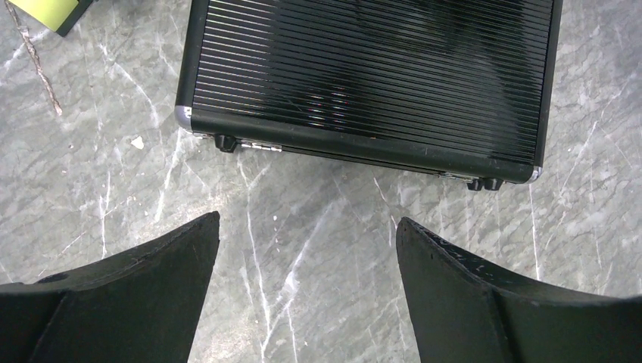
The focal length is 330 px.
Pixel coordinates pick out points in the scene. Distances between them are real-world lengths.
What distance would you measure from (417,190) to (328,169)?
0.297 ft

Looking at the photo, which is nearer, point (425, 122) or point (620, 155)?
point (425, 122)

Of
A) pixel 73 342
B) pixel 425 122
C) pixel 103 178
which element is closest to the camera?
pixel 73 342

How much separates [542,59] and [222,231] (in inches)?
12.28

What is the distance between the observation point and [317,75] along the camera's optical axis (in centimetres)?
24.2

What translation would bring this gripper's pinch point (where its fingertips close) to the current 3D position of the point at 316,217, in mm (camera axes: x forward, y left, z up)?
(156, -2, -14)

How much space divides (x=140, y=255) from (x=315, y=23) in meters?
0.209

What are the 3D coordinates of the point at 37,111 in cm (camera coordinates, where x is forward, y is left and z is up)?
(27.1, 23.7, 6.1)

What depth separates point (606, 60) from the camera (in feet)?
1.170

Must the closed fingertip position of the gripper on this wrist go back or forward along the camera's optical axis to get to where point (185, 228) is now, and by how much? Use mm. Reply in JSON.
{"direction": "back", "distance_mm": 29}

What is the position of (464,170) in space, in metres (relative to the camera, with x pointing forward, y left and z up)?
(0.265, -0.117, 0.011)

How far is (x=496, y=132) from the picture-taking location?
26.3 centimetres

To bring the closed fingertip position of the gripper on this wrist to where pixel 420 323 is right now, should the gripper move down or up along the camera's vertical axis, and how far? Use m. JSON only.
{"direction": "down", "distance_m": 0.032}

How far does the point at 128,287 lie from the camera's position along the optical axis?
7.9cm

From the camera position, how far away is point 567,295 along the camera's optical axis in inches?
2.55

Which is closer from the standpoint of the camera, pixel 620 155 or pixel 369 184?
pixel 369 184

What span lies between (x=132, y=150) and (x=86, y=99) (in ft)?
0.188

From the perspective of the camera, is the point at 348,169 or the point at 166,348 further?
the point at 348,169

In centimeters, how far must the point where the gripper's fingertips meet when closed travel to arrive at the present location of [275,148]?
12.6

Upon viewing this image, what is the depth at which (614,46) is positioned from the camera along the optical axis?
1.177 feet

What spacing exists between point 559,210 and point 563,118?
0.326 ft

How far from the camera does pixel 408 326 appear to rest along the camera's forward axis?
31.7cm

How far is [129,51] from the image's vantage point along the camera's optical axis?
283 mm

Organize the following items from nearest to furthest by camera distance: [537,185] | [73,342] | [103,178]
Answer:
[73,342] → [103,178] → [537,185]

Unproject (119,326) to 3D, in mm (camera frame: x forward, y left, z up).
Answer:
(76, 47, -34)

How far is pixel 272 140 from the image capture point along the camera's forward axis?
0.241 meters

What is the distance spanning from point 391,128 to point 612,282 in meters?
0.320
